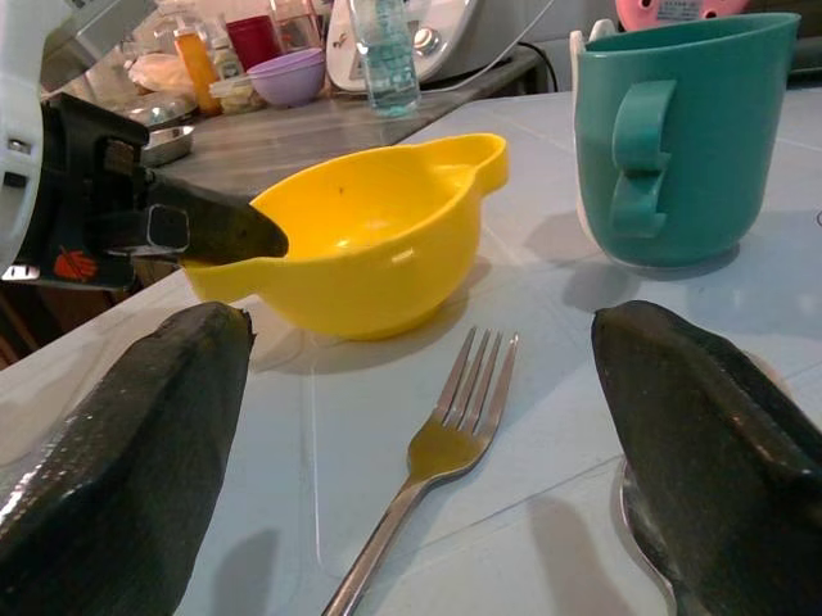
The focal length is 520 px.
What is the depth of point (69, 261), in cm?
16.8
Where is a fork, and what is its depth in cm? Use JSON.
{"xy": [455, 436], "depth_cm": 16.5}
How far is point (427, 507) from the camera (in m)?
0.149
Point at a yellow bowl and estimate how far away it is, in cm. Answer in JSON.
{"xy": [380, 223], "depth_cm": 29.0}
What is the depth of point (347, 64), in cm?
85.1
